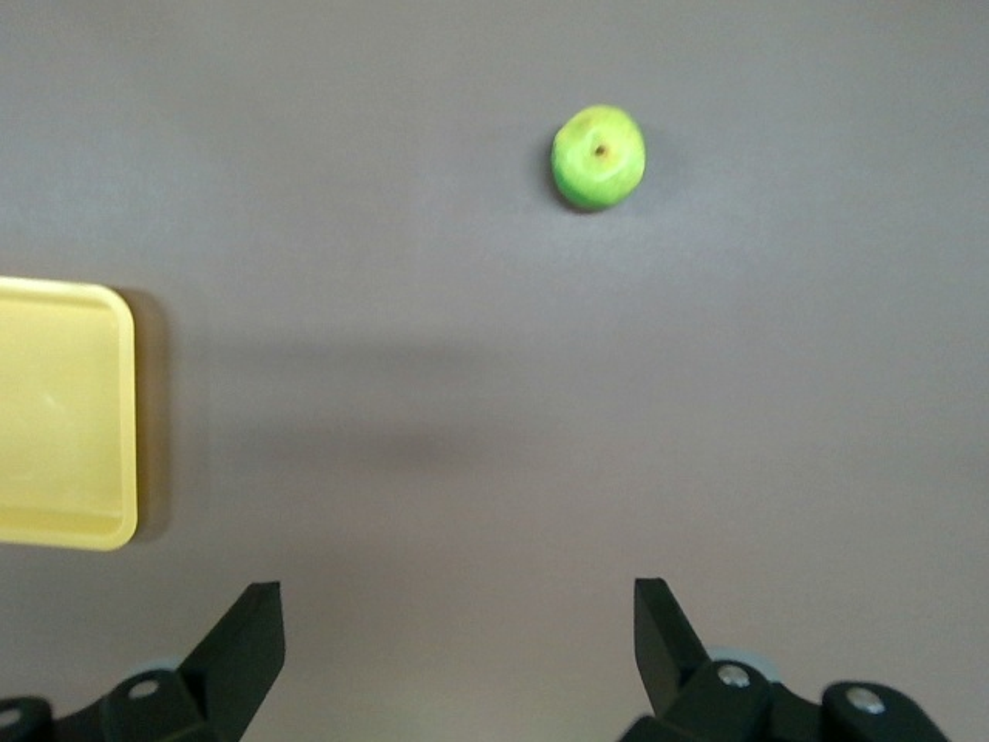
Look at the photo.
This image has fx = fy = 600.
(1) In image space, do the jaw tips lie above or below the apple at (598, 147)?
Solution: Below
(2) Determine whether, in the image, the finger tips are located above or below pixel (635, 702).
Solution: Above
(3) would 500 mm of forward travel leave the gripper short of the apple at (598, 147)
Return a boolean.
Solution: False
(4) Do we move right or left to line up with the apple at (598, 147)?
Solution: right
